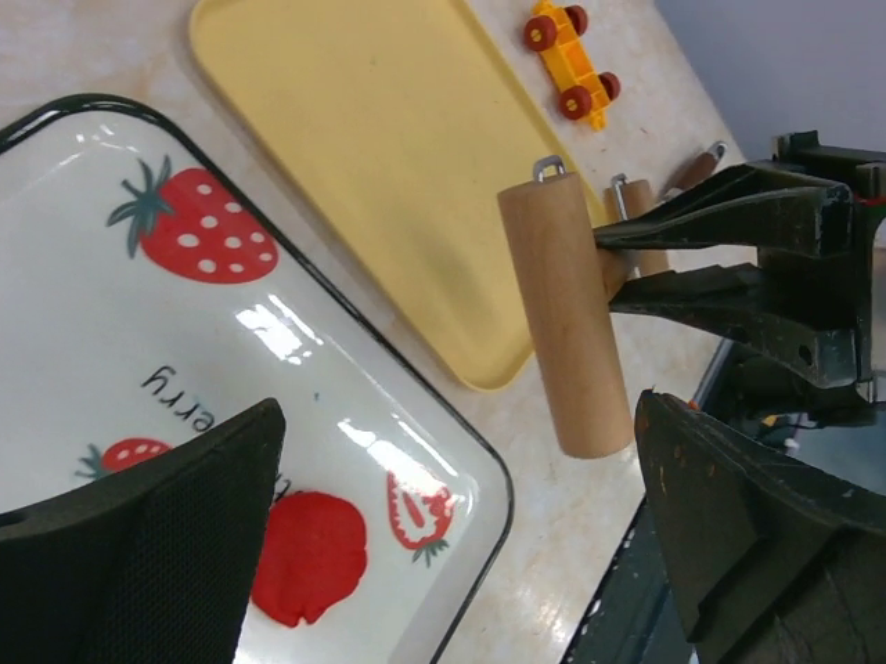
Moving the matte pale yellow tray located at [370, 86] toward the glossy white strawberry tray located at [101, 305]: is that a move to the left or to the right in this view?
=> left
Taking the matte pale yellow tray located at [370, 86] as the starting point, is the glossy white strawberry tray located at [101, 305] up or down in the frame?
=> down
